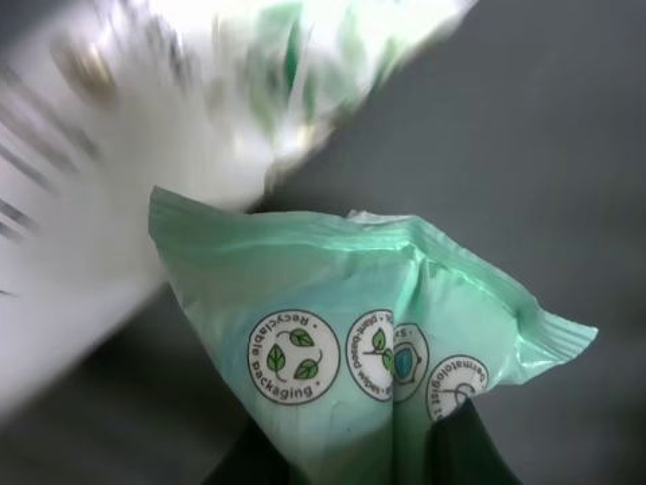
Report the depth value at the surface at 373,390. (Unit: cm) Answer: 6.7 cm
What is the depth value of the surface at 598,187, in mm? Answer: 131 mm
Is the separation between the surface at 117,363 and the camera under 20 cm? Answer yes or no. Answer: yes
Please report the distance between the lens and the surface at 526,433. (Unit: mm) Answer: 132 mm
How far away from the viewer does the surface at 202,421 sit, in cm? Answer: 12.7 cm
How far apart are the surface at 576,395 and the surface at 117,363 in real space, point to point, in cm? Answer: 13.9 cm
